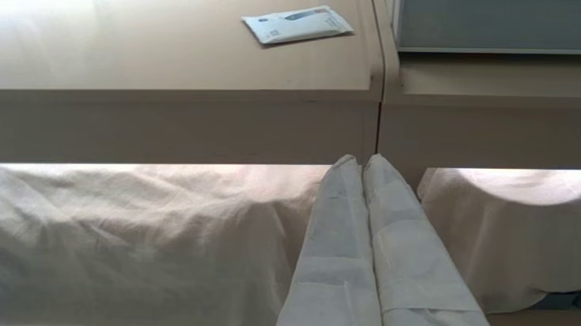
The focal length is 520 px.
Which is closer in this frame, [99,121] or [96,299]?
[99,121]

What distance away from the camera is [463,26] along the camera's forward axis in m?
0.574

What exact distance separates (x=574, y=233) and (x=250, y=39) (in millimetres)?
588

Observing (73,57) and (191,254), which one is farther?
(191,254)

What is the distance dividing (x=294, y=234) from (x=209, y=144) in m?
0.287

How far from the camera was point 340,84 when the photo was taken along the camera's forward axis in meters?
0.560

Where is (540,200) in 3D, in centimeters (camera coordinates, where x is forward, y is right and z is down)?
(78.4, 39.1, 6.0)

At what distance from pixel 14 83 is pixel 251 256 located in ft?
1.397

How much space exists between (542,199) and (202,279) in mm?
566

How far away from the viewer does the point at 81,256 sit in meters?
0.878

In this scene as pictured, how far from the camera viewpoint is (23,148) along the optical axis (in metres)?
0.622

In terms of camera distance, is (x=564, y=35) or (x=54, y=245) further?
(x=54, y=245)

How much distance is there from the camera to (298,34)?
0.657m

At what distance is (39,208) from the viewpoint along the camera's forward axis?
2.942ft

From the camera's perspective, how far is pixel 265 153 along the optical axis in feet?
1.998

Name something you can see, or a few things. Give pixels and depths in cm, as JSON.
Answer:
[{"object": "draped cloths", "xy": [111, 252], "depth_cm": 86.9}]

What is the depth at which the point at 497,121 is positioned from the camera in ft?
1.850

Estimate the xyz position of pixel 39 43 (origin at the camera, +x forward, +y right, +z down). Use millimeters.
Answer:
(674, -314, -149)
